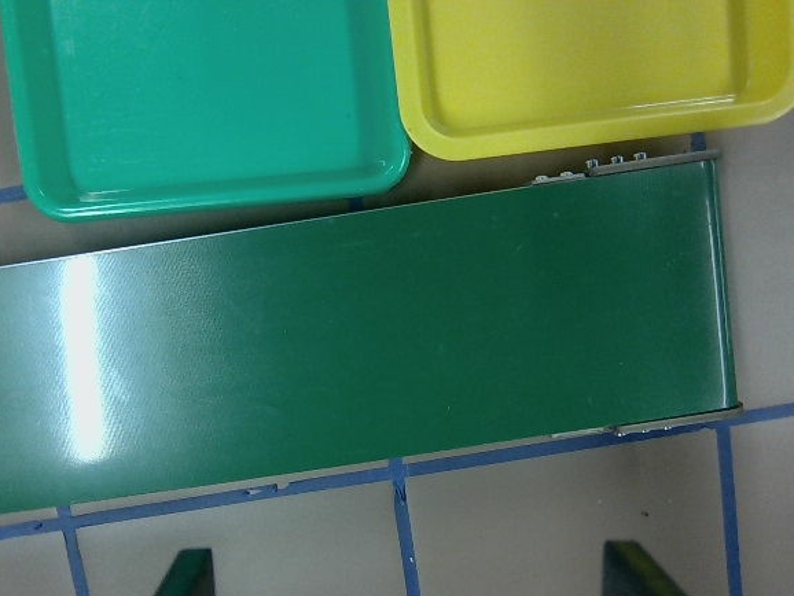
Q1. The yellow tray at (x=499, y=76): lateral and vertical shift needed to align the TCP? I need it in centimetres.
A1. Approximately 8.3 cm to the right and 19.7 cm up.

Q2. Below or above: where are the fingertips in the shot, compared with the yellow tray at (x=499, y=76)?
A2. The fingertips appear below the yellow tray at (x=499, y=76) in the shot.

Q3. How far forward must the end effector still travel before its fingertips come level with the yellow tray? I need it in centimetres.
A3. 29.3 cm ahead.

